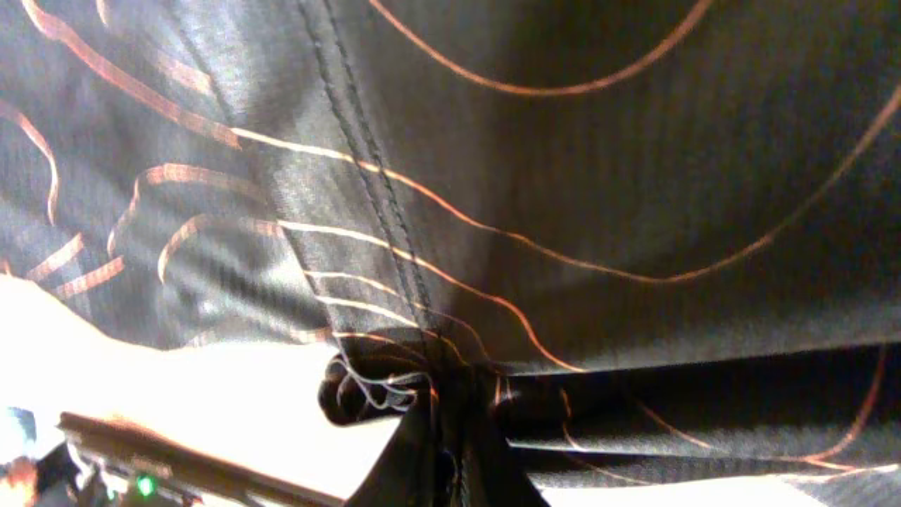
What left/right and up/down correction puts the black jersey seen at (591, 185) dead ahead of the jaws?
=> right by 0.022m; up by 0.052m
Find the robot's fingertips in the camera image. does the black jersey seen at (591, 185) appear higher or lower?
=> higher
